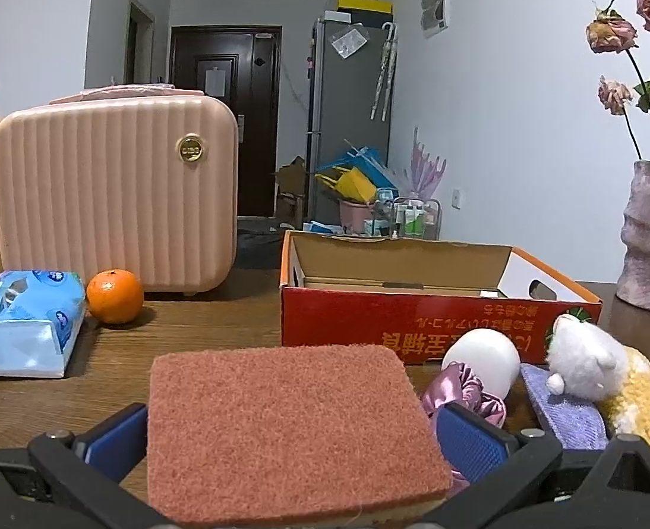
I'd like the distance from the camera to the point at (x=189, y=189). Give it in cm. Approximately 46.5 centimeters.
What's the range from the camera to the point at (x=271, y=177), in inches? About 188.8 inches from the camera.
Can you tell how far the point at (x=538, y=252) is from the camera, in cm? About 131.6 centimeters from the camera.
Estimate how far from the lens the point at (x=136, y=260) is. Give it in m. Estimated at 0.477 meters.
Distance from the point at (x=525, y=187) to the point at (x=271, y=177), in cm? 369.3 centimeters or so.
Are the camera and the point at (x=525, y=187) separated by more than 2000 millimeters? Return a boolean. false
